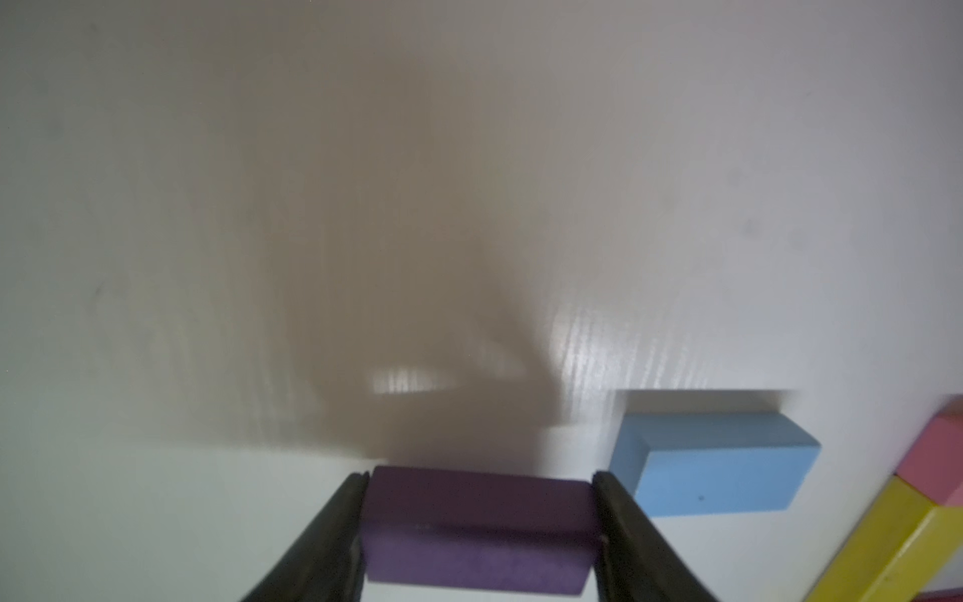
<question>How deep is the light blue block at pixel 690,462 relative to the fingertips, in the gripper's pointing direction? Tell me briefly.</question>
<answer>Around 0.6 centimeters forward.</answer>
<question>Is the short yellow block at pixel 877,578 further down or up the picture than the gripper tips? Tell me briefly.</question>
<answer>The short yellow block at pixel 877,578 is further down in the picture.</answer>
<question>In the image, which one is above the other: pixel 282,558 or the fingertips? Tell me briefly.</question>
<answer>In the image, the fingertips are above pixel 282,558.</answer>
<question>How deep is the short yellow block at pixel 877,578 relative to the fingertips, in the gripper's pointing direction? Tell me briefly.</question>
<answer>Around 1.5 centimeters forward.</answer>
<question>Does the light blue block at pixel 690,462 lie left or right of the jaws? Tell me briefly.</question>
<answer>Right for the light blue block at pixel 690,462.</answer>
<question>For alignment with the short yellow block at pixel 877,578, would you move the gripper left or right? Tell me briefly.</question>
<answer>The short yellow block at pixel 877,578? right.</answer>
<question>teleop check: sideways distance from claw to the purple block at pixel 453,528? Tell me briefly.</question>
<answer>Close to 0.7 centimeters left.</answer>
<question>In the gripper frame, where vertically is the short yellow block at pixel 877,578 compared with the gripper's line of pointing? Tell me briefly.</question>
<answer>Target offset 7.5 centimeters down.</answer>
